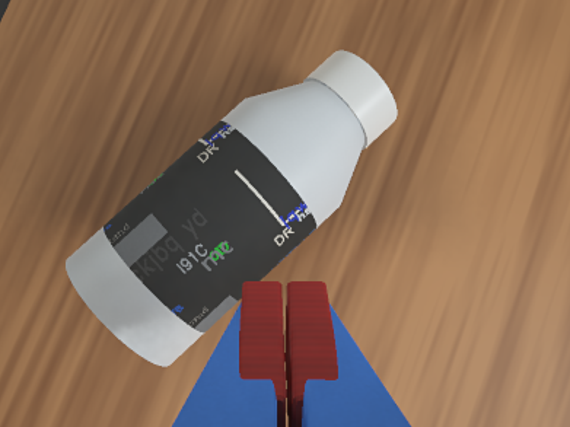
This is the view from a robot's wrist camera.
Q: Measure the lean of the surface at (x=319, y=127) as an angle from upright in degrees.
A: 63
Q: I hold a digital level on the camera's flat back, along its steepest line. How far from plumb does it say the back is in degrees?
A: 81
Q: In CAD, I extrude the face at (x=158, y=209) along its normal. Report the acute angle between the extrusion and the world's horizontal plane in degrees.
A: 62
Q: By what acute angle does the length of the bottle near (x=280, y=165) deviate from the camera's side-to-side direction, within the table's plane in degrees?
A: 43
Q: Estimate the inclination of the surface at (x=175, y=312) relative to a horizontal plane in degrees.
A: 38
